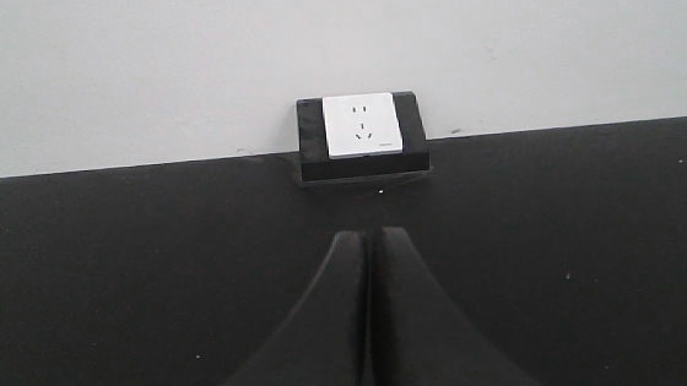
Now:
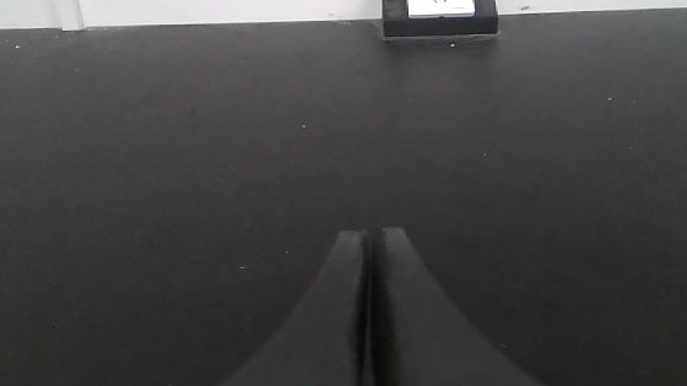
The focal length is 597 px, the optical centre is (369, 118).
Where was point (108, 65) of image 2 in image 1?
out of view
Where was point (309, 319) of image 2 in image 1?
on the gripper
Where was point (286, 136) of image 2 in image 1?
[176, 375]
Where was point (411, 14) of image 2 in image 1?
[332, 154]
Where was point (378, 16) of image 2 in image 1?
[295, 149]
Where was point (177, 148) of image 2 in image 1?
out of view
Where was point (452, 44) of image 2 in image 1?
[380, 190]
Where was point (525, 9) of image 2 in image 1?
[456, 132]
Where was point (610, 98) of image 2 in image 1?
[567, 271]
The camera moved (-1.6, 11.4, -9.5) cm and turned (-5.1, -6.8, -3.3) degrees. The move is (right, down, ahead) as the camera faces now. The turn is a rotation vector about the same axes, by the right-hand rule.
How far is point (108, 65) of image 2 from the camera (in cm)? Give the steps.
Match in image 1: out of view, so can't triangulate
Depth by eye: about 69.5 cm
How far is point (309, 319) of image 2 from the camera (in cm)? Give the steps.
Match in image 1: it moves with the camera, so can't triangulate
Depth by eye: about 8.2 cm
